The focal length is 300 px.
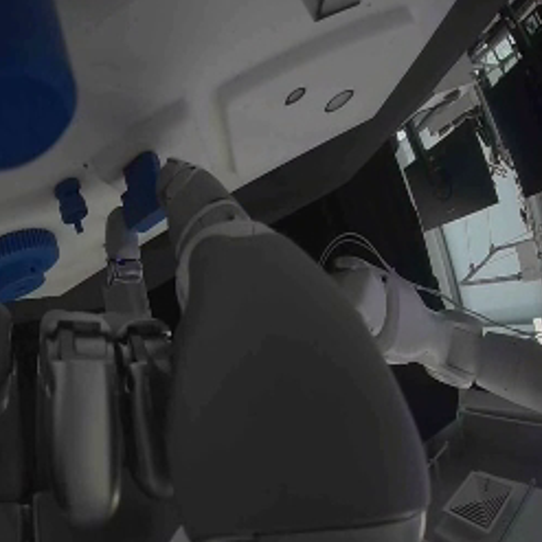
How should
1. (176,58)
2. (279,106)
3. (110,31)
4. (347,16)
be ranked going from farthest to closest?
(279,106)
(347,16)
(176,58)
(110,31)

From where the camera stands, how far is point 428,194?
5.140 feet

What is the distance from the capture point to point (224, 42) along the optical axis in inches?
4.02

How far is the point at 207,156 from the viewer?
6.96 inches

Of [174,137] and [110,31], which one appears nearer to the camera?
[110,31]

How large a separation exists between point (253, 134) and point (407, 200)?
1421mm

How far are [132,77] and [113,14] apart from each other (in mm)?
31

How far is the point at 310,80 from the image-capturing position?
0.485 ft

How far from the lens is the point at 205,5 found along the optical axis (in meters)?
0.08

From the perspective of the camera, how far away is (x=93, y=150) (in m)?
0.11

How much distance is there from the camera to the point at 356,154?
0.45 meters

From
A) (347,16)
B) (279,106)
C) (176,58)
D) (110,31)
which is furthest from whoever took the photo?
(279,106)

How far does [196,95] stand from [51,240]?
0.370 ft

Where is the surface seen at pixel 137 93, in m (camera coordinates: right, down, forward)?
(-0.049, -0.057, 0.098)

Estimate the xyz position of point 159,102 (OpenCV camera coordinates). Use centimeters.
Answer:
(-4.4, -5.8, 11.1)

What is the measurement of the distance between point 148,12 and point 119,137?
0.06m

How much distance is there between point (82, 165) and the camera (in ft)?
0.38

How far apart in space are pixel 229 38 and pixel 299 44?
0.04 meters

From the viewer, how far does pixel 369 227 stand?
1.38 meters

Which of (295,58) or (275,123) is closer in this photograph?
(295,58)

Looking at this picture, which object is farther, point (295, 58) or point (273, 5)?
point (295, 58)

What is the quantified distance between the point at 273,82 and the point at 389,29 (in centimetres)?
7.2

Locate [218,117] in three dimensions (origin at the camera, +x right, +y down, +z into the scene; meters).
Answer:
(-0.025, -0.065, 0.147)
